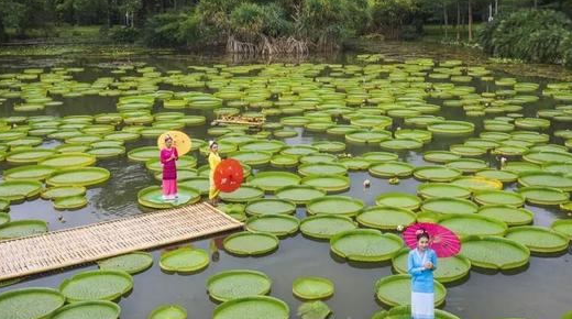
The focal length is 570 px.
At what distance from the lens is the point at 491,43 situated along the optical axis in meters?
31.3

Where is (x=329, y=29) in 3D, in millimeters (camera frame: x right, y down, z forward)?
(2481, -7407, 32337)

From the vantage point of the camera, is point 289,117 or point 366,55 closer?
point 289,117

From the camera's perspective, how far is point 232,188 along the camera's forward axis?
9.24 metres

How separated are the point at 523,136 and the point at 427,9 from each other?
107 feet

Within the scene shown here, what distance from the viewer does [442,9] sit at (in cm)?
4442

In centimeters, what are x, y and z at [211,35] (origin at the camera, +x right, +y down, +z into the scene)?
(-415, -694, 3218)

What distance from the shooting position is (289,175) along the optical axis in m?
10.6

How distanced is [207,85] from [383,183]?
12.5 metres

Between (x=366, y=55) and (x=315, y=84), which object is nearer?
(x=315, y=84)

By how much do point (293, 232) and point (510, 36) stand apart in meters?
24.9

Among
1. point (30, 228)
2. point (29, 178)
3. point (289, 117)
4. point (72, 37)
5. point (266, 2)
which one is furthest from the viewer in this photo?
point (72, 37)

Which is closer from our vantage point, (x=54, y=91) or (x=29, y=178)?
(x=29, y=178)

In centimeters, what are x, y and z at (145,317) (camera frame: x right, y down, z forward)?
(-157, 177, 638)

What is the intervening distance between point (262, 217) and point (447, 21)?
3968 centimetres

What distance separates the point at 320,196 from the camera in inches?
378

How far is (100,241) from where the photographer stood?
8.01 m

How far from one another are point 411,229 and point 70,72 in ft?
77.1

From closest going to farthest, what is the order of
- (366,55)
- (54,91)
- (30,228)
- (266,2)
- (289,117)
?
(30,228), (289,117), (54,91), (366,55), (266,2)

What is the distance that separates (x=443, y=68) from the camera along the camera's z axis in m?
25.1

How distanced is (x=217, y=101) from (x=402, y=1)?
29.4 m

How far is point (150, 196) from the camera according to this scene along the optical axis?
9.85m

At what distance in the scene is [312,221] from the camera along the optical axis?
8.71 m
